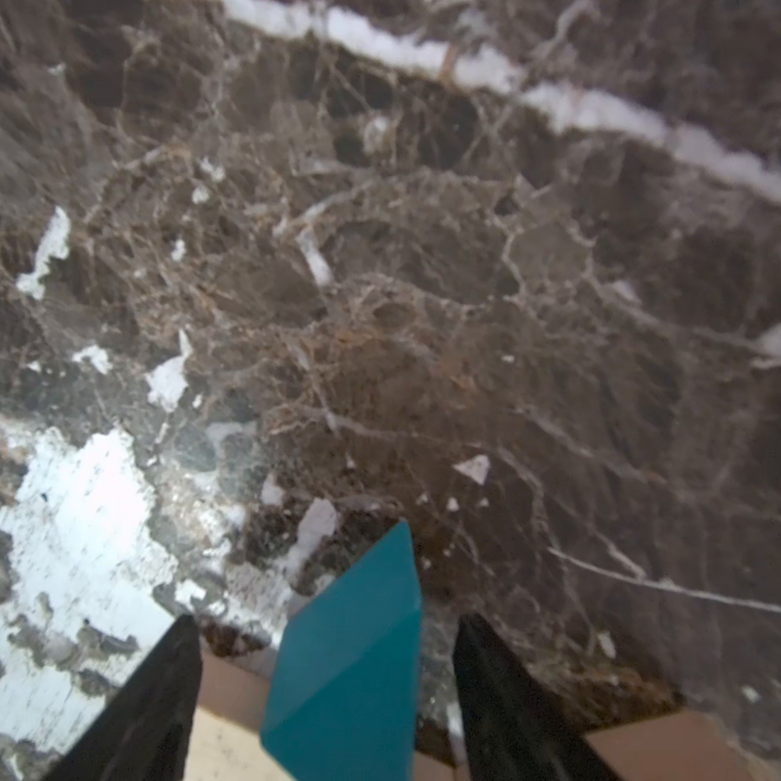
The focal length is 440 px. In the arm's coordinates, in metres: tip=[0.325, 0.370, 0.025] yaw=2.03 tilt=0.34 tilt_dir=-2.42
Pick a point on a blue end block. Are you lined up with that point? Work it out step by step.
Blue end block: pixel (340, 709)
Going straight down, the gripper lands at: (328, 642)
Error right in the picture ≈ 0.003 m
Error up in the picture ≈ 0.000 m
Picture right, in the arm's axes = (cos(yaw), sin(yaw)) = (cos(2.03), sin(2.03)) = (-0.443, 0.896)
Picture up, in the arm's axes = (-sin(yaw), cos(yaw)) = (-0.896, -0.443)
Move = error right * picture right + error up * picture up = 0.003 * (-0.443, 0.896) + 0.000 * (-0.896, -0.443) = (-0.001, 0.003) m
Goal = tip + move = (0.325, 0.370) + (-0.001, 0.003) = (0.324, 0.373) m
Length of the move = sqrt((-0.001)^2 + 0.003^2) = 0.003 m
Lined up (within 0.02 m)? 0.003 < 0.02, so yes
